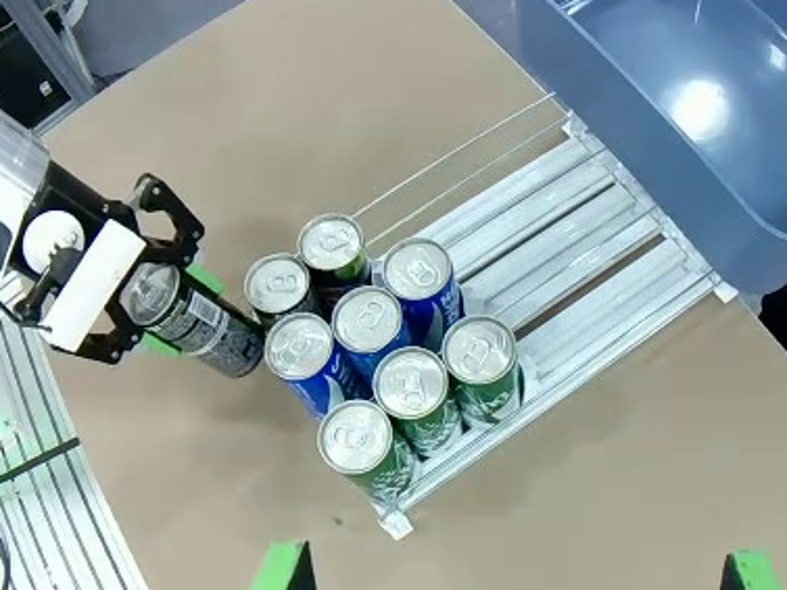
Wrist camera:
What's the as-the-crow-flies distance from the black can at (163,297) to the blue bin at (735,65)?
44.7cm
Find the depth of the black can at (163,297).
49.2cm
The slim green aluminium beverage can at (479,353) width?
4.4cm
What depth would a depth sensor at the camera report for the blue bin?
51.0cm
What's the distance to the slim green aluminium beverage can at (479,353) from the camera position?
51.7cm
